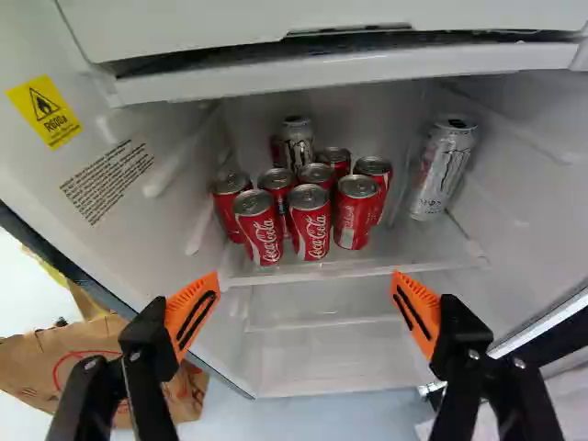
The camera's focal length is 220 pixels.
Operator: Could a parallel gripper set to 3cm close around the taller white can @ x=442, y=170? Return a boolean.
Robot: False
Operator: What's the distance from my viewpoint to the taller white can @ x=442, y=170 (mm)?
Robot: About 304mm
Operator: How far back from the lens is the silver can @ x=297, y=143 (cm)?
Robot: About 35.1cm
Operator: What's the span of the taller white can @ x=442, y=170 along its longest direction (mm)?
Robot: About 157mm
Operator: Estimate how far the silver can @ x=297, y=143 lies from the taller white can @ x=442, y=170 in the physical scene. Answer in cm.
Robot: About 21.6cm
